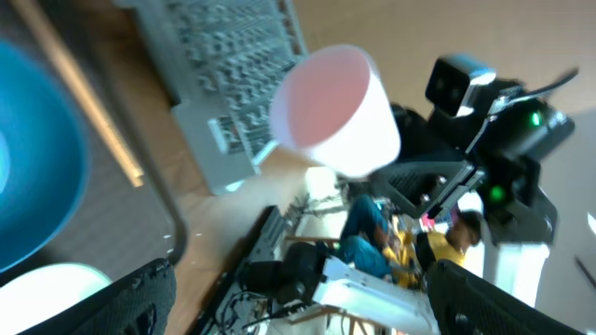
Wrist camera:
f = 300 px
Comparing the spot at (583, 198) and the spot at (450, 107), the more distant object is the spot at (583, 198).
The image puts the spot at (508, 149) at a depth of 29 cm.
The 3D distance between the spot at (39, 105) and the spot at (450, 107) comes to 37 cm.
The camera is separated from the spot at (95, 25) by 39 cm.
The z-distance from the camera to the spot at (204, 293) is 47 cm.
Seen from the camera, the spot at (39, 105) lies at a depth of 28 cm.
